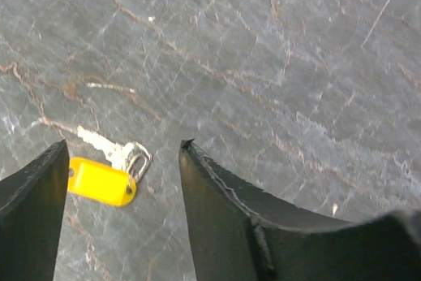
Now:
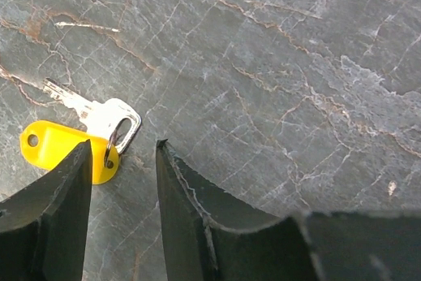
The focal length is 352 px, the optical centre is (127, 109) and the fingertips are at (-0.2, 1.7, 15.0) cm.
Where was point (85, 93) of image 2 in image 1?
[110, 137]
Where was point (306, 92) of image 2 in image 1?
[272, 139]
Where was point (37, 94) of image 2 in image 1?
[73, 138]
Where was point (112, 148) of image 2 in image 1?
[131, 179]
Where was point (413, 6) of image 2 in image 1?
[344, 78]
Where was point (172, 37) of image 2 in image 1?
[174, 97]
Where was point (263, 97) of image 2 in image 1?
[241, 142]
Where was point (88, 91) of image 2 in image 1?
[111, 136]
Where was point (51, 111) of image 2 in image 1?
[84, 151]
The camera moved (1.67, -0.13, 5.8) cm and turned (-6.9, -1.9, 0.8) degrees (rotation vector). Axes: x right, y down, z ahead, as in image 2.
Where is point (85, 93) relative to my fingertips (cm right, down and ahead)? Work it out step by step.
Match in image 1: (110, 137)
Lens distortion: small
With the camera's turn undone = (110, 137) rotated by (6.9, 1.9, -0.8) degrees = (122, 95)
Parallax in x = 122 − 85 = 37 px
Pixels from centre = 122 − 127 = -5 px
Depth = (focal length × move right − pixels from centre × move ahead) ÷ parallax = (352 × 1.67 − (-5) × 5.8) ÷ 37 = (587.84 − (-29)) ÷ 37 = 616.84 ÷ 37 = 16.7 cm
Right of the camera = (x − centre x) × depth ÷ focal length = (85 − 127) × 16.7 ÷ 352 = -2.0 cm
Down from the camera = (y − centre y) × depth ÷ focal length = (93 − 109) × 16.7 ÷ 352 = -0.8 cm
Offset = (right, down, depth) − fingertips = (-2.0, -0.8, 16.7) − (-0.2, 1.7, 15.0) = (-1.8, -2.5, 1.7) cm
Is that point where the fingertips would close? no
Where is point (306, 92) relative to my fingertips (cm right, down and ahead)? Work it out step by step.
Match in image 1: (272, 139)
Lens distortion: small
With the camera's turn undone = (272, 139) rotated by (6.9, 1.9, -0.8) degrees = (286, 95)
Parallax in x = 286 − 306 = -20 px
Pixels from centre = 286 − 127 = 159 px
Depth = (focal length × move right − pixels from centre × move ahead) ÷ parallax = (352 × 1.67 − 159 × 5.8) ÷ (-20) = (587.84 − 922.2) ÷ (-20) = -334.36 ÷ (-20) = 16.7 cm
Right of the camera = (x − centre x) × depth ÷ focal length = (306 − 127) × 16.7 ÷ 352 = 8.5 cm
Down from the camera = (y − centre y) × depth ÷ focal length = (92 − 109) × 16.7 ÷ 352 = -0.8 cm
Offset = (right, down, depth) − fingertips = (8.5, -0.8, 16.7) − (-0.2, 1.7, 15.0) = (8.7, -2.5, 1.7) cm
Is that point where the fingertips would close? no
